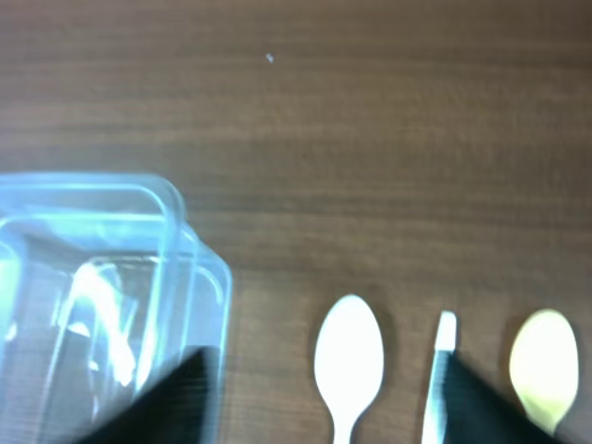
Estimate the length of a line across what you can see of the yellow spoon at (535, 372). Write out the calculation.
Real size ≈ 3.4 cm
Opposite edges: (509, 372), (577, 372)
Size in the image = 577 − 509 = 68 px
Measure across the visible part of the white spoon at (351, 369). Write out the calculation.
Real size ≈ 3.8 cm
Opposite edges: (315, 369), (382, 369)
Size in the image = 382 − 315 = 67 px
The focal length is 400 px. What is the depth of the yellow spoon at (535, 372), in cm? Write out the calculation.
Distance from the camera = focal length × real size / size in the image = 400 × 3.4 / 68 = 20.0 cm
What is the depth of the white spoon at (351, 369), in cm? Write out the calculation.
Distance from the camera = focal length × real size / size in the image = 400 × 3.8 / 67 = 22.7 cm
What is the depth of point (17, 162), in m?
0.305
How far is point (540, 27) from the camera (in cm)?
29.6
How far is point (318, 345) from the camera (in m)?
0.227
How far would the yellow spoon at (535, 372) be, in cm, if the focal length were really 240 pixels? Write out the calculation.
Distance from the camera = focal length × real size / size in the image = 240 × 3.4 / 68 = 12.0 cm
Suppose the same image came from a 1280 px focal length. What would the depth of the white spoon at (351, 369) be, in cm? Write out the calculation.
Distance from the camera = focal length × real size / size in the image = 1280 × 3.8 / 67 = 72.6 cm
